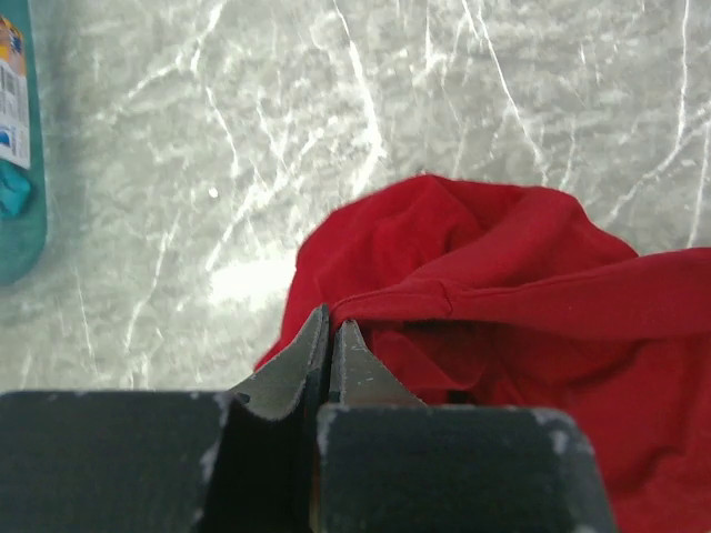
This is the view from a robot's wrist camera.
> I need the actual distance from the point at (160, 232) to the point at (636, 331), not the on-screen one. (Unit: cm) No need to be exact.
My estimate is 38 cm.
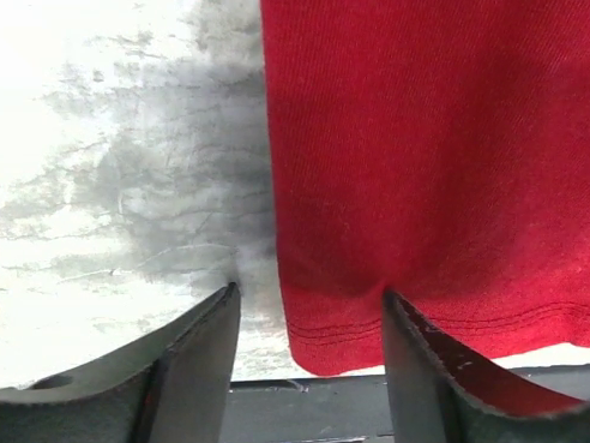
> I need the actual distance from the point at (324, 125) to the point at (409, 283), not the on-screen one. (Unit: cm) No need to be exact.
My estimate is 6 cm.
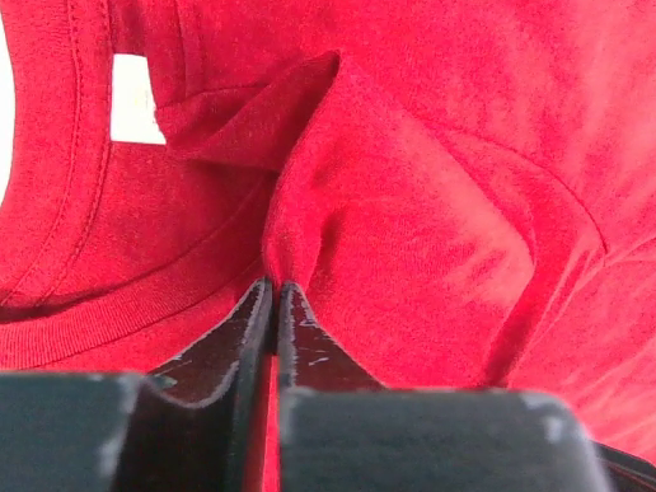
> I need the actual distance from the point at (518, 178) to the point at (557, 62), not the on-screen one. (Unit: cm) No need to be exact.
My estimate is 5 cm.
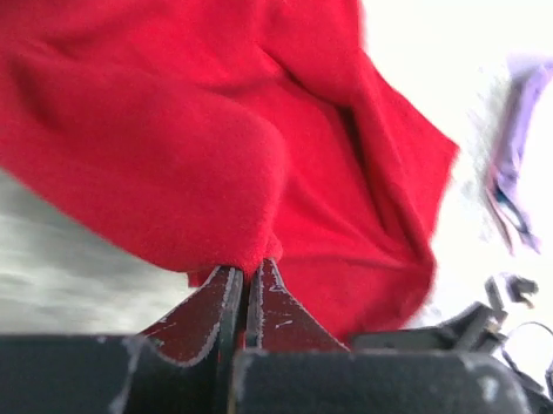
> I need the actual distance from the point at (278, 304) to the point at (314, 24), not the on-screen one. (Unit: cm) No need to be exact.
My estimate is 27 cm.
